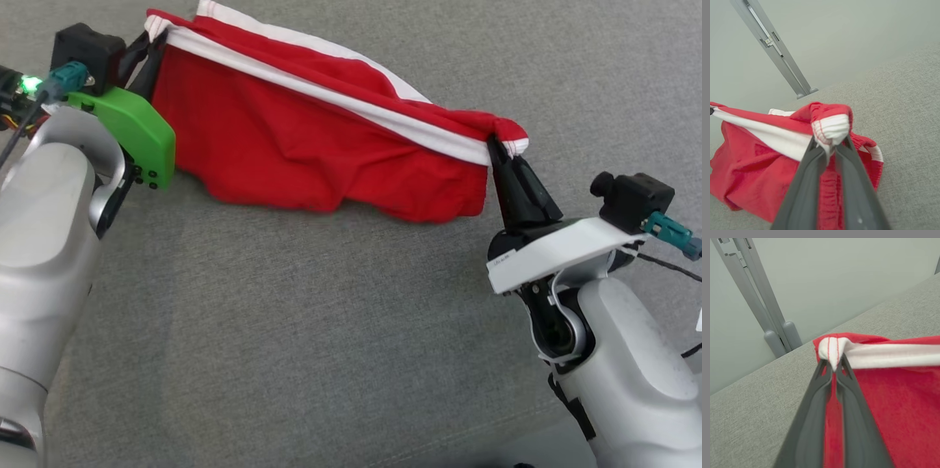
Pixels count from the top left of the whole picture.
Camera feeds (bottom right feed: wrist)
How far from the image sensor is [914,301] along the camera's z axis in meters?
0.315

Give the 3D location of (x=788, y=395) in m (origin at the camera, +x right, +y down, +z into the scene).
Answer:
(-0.045, 0.053, 0.199)

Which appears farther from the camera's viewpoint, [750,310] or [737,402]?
[750,310]

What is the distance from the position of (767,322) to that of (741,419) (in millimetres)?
360

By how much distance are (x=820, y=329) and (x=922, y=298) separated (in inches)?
14.56

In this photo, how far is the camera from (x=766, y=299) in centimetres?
45.0

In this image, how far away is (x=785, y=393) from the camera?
202 millimetres

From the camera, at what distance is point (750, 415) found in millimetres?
188

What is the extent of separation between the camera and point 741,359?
510mm

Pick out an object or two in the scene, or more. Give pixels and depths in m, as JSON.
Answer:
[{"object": "grey metal post", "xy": [765, 302], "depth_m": 0.452}]

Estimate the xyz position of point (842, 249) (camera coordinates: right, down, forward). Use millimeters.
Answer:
(53, -321, 469)

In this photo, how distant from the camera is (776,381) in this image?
222 millimetres

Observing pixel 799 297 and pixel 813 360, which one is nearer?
pixel 813 360

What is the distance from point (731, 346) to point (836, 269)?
0.408m

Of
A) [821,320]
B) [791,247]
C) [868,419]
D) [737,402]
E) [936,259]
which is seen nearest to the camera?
[868,419]

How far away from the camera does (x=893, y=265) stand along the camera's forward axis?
2.026ft

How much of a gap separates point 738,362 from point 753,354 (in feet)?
0.165

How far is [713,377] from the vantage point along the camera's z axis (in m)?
0.493
